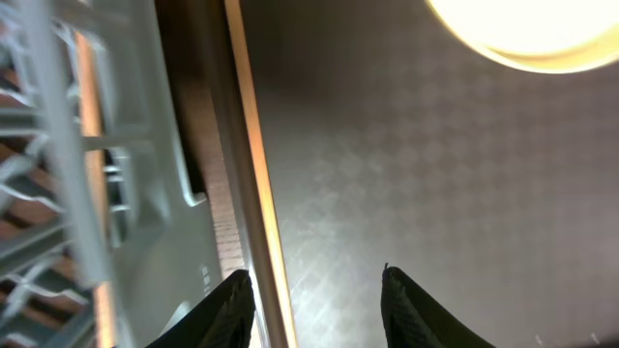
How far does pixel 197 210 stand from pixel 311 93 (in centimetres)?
9.0

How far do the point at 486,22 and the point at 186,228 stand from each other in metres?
0.202

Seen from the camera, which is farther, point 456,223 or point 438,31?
point 456,223

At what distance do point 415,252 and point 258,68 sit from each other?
15.1cm

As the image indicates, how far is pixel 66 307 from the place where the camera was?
0.614 feet

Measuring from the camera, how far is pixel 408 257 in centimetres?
20.7

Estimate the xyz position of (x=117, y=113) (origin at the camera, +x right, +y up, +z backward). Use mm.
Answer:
(-71, 22, -113)

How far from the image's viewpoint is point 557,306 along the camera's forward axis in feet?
0.742

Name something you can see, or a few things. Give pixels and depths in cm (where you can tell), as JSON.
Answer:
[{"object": "dish rack", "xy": [58, 165]}, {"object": "yellow-green plate", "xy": [523, 23], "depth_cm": 18.6}, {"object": "chopstick", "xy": [253, 154], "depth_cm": 18.0}]

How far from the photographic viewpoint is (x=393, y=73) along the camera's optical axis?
18.5 centimetres

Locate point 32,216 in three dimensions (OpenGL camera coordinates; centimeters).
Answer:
(-15.8, -2.3, -17.5)

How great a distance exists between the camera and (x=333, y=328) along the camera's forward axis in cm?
20.9

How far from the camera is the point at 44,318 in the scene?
0.184 meters

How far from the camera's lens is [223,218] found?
0.606 feet

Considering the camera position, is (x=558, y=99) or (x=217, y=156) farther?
(x=558, y=99)

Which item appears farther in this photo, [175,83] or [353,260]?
[353,260]

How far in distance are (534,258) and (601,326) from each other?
8.3 centimetres

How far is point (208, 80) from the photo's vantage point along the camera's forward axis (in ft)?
0.558
